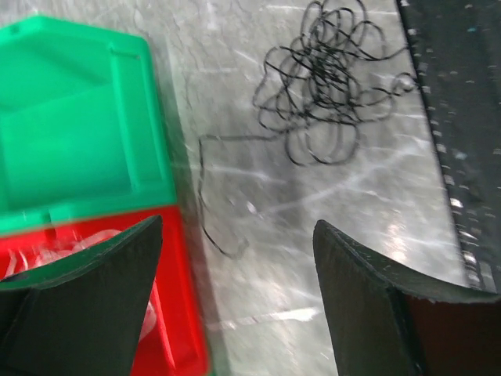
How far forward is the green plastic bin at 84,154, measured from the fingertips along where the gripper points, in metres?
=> I'd say 0.103 meters.
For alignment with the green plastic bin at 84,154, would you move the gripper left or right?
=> The answer is left.
